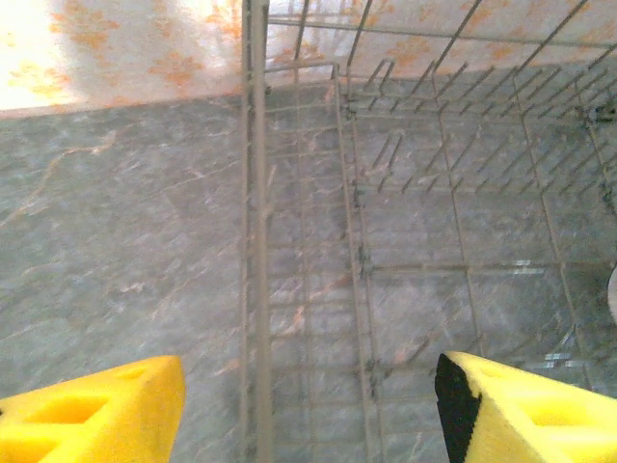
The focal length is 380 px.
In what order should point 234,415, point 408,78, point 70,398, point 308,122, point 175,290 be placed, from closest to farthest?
1. point 70,398
2. point 234,415
3. point 175,290
4. point 308,122
5. point 408,78

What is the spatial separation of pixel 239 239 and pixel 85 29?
25.0cm

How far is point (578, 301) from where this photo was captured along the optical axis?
0.436 metres

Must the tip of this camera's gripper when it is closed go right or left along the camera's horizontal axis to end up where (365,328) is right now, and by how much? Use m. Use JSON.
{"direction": "right", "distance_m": 0.064}

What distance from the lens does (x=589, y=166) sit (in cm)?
50.1

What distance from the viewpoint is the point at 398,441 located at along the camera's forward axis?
365mm

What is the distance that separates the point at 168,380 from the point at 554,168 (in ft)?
1.802

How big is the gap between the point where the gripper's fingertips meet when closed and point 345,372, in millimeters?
307

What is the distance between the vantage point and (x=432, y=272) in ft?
1.393

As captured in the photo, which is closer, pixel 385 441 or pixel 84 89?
pixel 385 441

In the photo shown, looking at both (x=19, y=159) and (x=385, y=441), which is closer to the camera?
(x=385, y=441)

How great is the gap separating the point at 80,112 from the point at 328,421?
1.417 ft

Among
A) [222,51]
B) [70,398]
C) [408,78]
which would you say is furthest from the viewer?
[408,78]

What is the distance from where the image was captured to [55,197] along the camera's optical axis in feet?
1.308

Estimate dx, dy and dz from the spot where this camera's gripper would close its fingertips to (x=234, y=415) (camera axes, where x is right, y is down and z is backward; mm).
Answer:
(-66, 137, -261)

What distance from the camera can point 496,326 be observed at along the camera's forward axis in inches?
16.29

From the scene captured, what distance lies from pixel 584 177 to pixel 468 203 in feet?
0.579

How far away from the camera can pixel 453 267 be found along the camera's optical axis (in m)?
0.429

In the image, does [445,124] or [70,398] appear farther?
[445,124]

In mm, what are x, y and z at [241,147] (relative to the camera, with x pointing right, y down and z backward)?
(-73, -100, -445)

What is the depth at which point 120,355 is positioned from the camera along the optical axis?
35.8cm

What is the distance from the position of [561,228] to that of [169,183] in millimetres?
473

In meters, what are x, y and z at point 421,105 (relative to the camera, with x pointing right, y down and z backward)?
(0.153, -0.164, -0.488)

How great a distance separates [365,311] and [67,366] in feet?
0.965

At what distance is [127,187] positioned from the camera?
412 millimetres

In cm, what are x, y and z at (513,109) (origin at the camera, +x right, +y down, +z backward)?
(28.6, -16.8, -51.4)

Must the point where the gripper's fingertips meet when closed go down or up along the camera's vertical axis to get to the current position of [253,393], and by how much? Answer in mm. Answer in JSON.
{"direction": "down", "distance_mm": 120}
